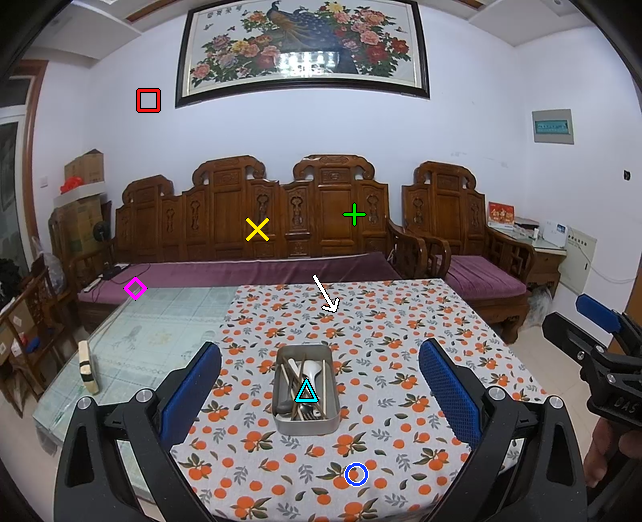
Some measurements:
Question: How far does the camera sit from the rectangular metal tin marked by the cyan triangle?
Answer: 18.4 inches

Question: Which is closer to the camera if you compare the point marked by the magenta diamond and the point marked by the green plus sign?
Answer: the point marked by the magenta diamond

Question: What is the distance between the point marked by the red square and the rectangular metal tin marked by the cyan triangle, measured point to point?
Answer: 85.2 inches

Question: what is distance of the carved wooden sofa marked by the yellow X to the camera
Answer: 60.2 inches

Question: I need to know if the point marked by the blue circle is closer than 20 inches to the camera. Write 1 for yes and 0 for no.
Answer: 1

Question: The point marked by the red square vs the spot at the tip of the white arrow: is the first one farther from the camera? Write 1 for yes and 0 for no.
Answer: 1

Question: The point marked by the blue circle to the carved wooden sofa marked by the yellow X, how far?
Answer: 57.0 inches

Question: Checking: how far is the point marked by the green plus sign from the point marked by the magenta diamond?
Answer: 56.3 inches

